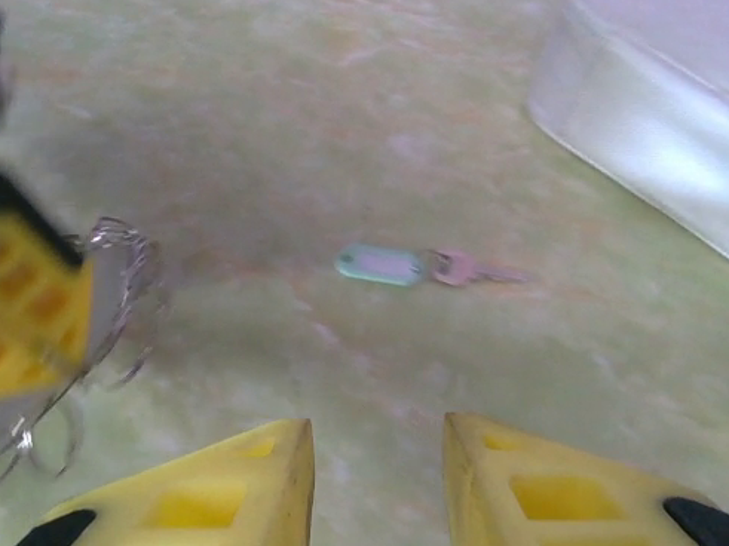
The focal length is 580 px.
If every pixel's y were replaced by height minus y, which side would the box seen at (x=720, y=83) land on, left or right?
a. right b. left
Answer:
a
Taking x to grow rightward, would the offset dx = x_object - x_centre for the box seen at (x=720, y=83) be negative or positive?
a. positive b. negative
Answer:
a
